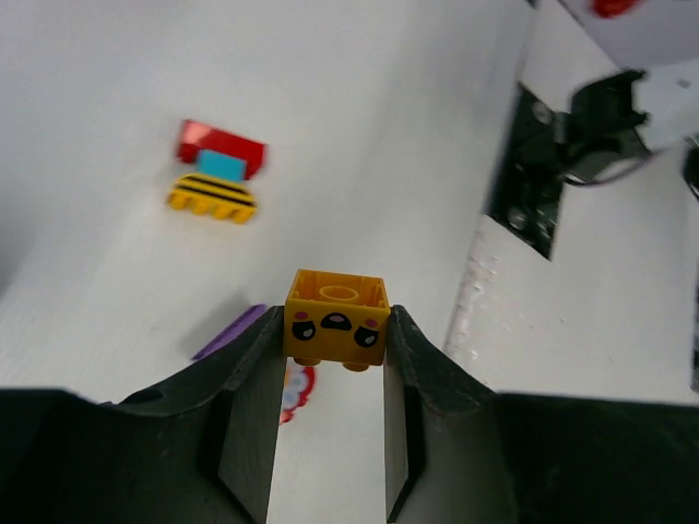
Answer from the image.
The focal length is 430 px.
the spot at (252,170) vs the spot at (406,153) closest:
The spot at (252,170)
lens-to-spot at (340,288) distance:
5.8 in
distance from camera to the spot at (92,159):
11.8 in
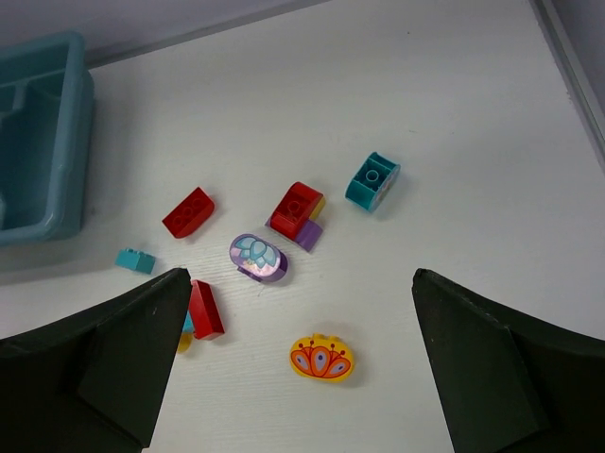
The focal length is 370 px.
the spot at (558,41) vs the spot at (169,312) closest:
The spot at (169,312)
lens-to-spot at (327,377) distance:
13.9 in
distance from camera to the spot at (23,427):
2.5 in
